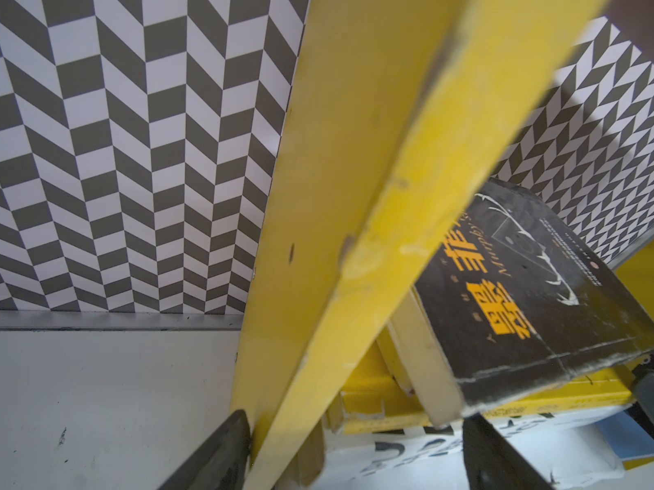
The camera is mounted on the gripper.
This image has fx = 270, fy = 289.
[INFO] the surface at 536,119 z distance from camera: 328mm
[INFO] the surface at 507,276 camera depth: 130mm
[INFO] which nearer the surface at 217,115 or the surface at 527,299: the surface at 527,299
